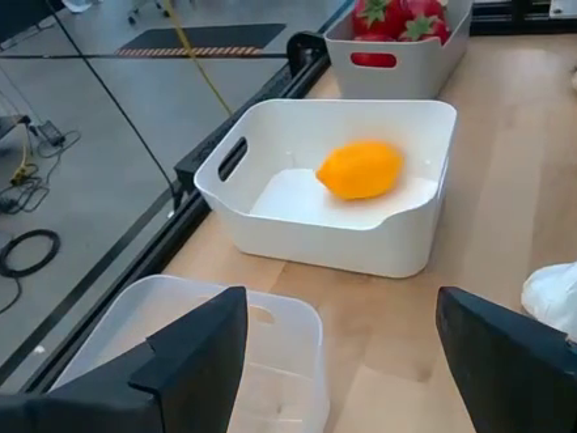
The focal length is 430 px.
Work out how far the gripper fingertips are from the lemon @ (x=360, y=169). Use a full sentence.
Right now, the lemon @ (x=360, y=169) is 282 millimetres from the gripper tips.
